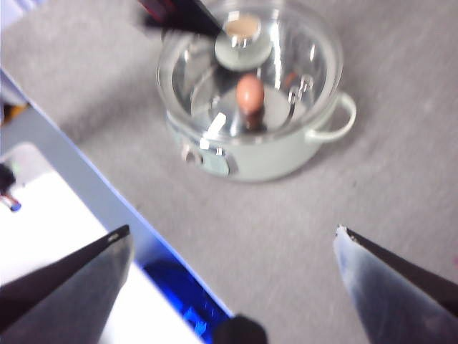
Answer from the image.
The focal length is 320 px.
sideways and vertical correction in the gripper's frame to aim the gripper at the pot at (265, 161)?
40 millimetres to the right and 66 millimetres down.
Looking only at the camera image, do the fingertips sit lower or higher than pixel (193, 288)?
Higher.
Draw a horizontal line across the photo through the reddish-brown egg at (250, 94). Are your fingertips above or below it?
Below.
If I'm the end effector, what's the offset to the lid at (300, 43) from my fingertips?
92 millimetres to the right, 75 millimetres up and 364 millimetres forward.
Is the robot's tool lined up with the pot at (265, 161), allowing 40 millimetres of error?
No.
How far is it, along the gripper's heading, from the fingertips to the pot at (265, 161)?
Roughly 274 millimetres.
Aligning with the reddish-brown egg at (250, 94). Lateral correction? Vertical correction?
23 millimetres to the right and 8 millimetres up.
